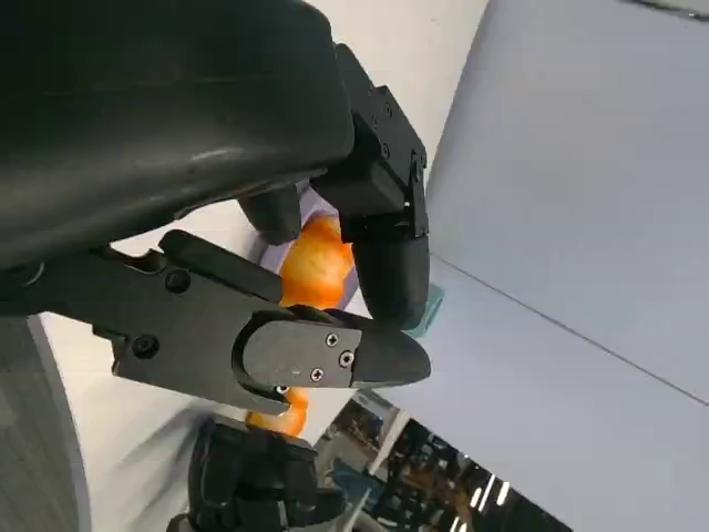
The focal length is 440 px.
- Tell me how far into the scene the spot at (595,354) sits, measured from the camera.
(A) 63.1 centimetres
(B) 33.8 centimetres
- A
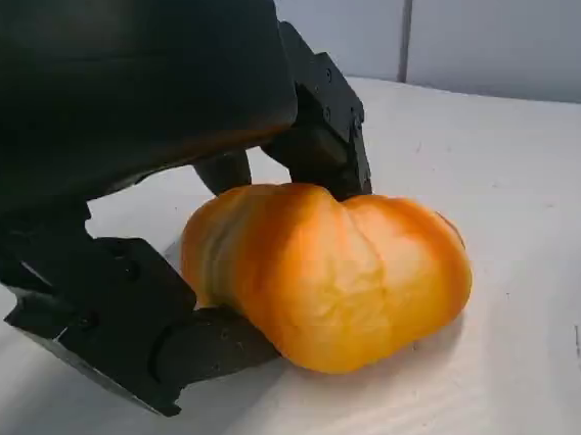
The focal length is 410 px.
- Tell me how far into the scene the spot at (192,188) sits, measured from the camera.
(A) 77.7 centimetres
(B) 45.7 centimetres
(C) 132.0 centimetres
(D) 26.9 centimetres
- D
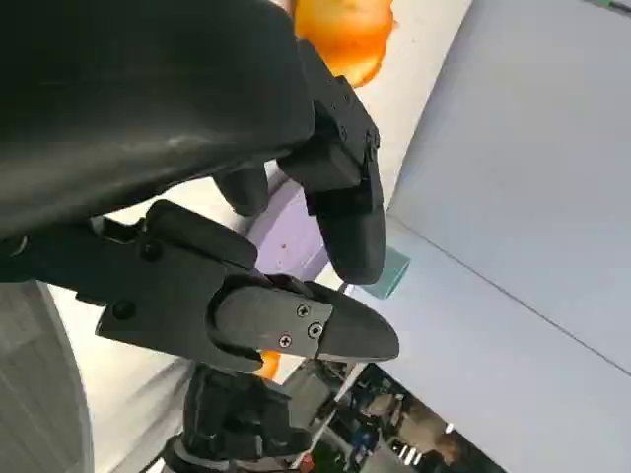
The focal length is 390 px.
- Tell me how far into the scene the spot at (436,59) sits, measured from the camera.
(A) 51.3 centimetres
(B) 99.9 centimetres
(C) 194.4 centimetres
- A
